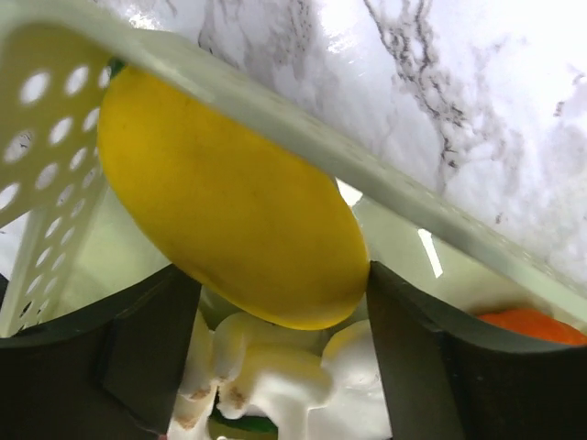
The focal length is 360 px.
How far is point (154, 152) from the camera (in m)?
0.100
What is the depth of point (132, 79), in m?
0.097
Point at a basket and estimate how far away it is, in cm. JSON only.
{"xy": [83, 240], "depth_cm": 16.3}
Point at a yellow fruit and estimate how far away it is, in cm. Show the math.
Location: (249, 219)
Edges: (189, 273), (265, 139)
Size in the image = √((265 − 189)² + (273 − 139)²) = 154 px
True size ≈ 4.8 cm
Distance from the camera = focal length × true size / size in the image = 360 × 4.8 / 154 = 11.2 cm
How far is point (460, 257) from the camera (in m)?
0.181
